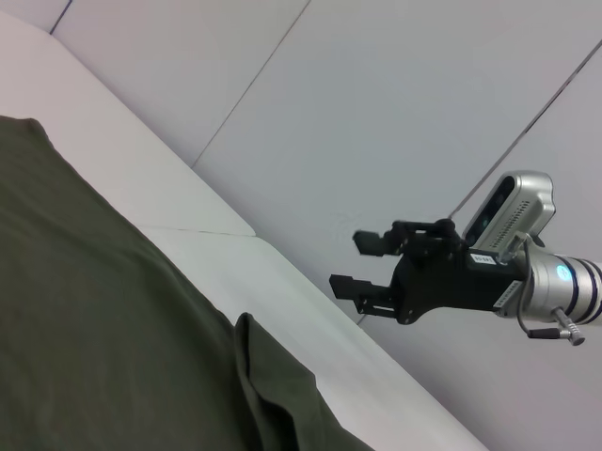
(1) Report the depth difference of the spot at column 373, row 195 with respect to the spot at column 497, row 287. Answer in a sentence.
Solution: Depth-wise, the spot at column 373, row 195 exceeds the spot at column 497, row 287 by 408 mm.
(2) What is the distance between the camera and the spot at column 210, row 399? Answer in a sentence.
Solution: The camera sees the spot at column 210, row 399 at a depth of 422 mm.
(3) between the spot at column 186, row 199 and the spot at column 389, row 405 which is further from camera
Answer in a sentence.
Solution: Between the spot at column 186, row 199 and the spot at column 389, row 405, the object deeper in the scene is the spot at column 186, row 199.
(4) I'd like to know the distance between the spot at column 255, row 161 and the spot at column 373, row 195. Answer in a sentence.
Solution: The segment joining the spot at column 255, row 161 and the spot at column 373, row 195 has a length of 212 mm.
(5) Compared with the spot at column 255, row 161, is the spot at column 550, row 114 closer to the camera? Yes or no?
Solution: yes
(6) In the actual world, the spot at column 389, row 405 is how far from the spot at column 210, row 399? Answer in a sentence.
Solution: The direct distance between the spot at column 389, row 405 and the spot at column 210, row 399 works out to 302 mm.
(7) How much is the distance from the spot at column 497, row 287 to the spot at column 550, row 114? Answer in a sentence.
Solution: Measured point to point, the spot at column 497, row 287 and the spot at column 550, row 114 are 421 mm apart.
